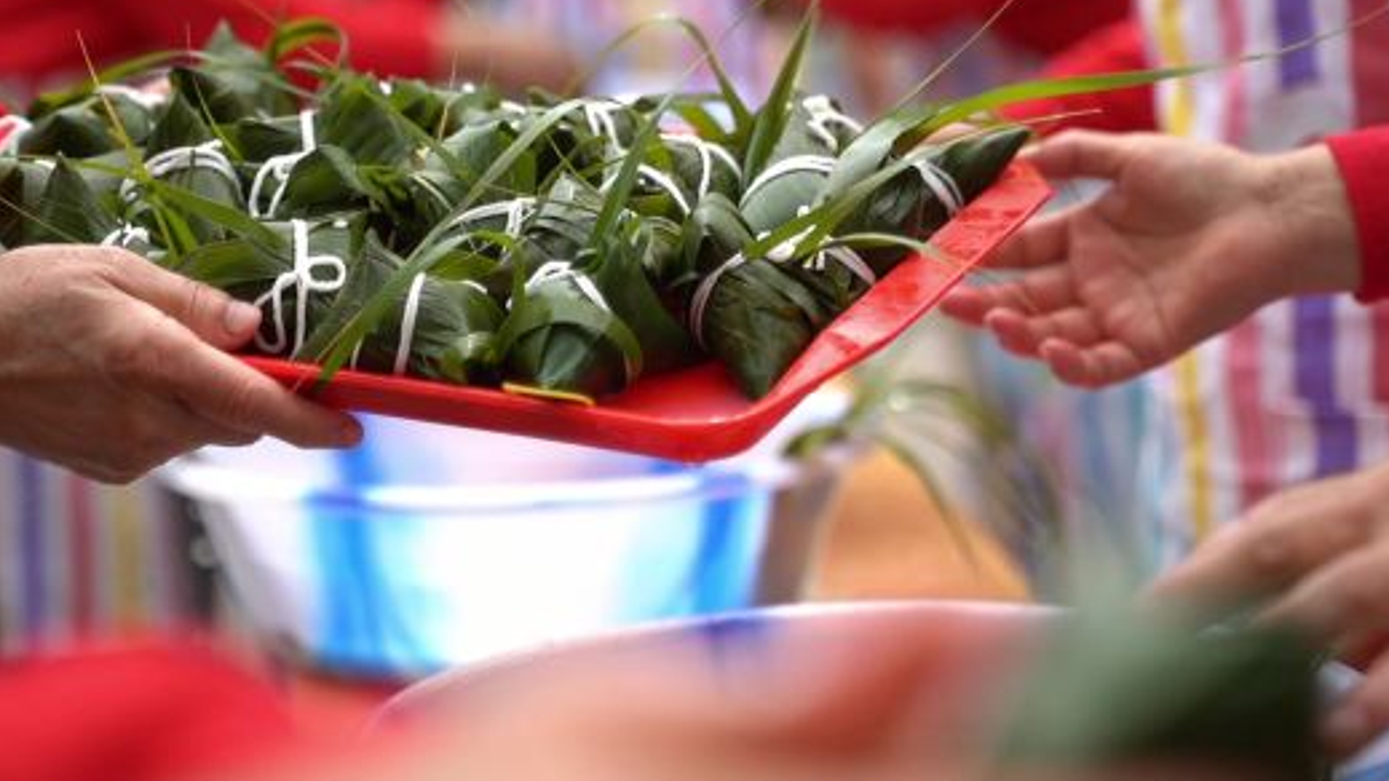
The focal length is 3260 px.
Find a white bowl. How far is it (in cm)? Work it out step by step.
Pixel: (499, 541)
Endpoints: (215, 552), (820, 520)
Apparent size = sqrt((820 - 215)^2 + (552 - 520)^2) = 606 px
True size: about 27.2 cm
Distance from the camera = focal length * true size / apparent size = 3260 * 27.2 / 606 = 146.3 cm
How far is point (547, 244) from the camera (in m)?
1.224
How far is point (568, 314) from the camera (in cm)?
115.4
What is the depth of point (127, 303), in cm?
118.0
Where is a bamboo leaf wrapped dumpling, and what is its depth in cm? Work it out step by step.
Pixel: (750, 300)
Endpoints: (697, 207), (788, 367)
Apparent size = sqrt((788 - 697)^2 + (367 - 207)^2) = 184 px
True size: about 6.7 cm
Distance from the camera = focal length * true size / apparent size = 3260 * 6.7 / 184 = 118.7 cm
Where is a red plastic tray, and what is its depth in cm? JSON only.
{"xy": [649, 399], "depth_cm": 116.7}
